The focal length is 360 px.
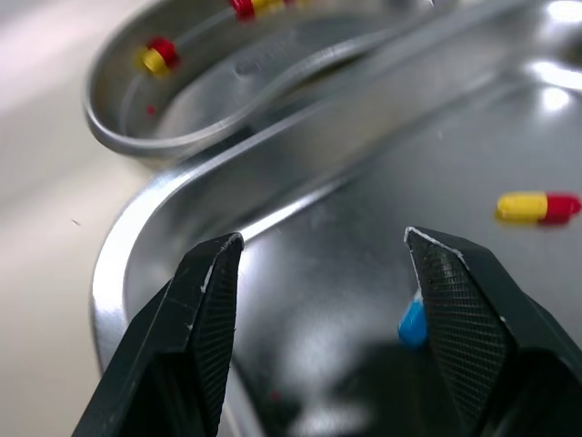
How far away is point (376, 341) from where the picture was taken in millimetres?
106

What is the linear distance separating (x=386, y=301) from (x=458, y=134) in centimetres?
7.5

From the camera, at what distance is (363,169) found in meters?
0.14

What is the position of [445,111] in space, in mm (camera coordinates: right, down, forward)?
(61, -43, 142)

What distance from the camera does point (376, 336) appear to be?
107mm

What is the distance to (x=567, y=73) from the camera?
13.4 cm

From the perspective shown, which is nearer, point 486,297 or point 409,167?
point 486,297

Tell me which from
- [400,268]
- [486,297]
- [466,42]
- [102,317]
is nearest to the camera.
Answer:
[486,297]

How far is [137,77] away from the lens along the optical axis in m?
0.19

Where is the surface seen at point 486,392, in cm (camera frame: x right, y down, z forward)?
(3.4, 3.1, 6.2)

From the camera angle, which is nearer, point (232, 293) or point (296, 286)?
point (232, 293)

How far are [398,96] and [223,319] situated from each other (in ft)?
0.35

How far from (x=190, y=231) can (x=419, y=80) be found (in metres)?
0.10

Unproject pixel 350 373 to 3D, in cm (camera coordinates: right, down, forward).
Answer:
(1.7, 4.5, 10.3)

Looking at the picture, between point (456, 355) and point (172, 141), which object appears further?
point (172, 141)

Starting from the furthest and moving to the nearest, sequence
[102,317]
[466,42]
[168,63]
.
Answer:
[168,63] > [466,42] > [102,317]

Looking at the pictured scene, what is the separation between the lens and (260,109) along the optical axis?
0.13m

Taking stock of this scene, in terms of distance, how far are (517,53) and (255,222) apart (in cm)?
12.3

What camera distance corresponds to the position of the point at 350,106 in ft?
0.44

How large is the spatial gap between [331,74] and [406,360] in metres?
0.10

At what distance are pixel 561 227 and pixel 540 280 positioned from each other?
2.2 cm

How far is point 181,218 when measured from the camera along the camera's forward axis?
120 mm

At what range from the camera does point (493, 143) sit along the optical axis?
134 millimetres
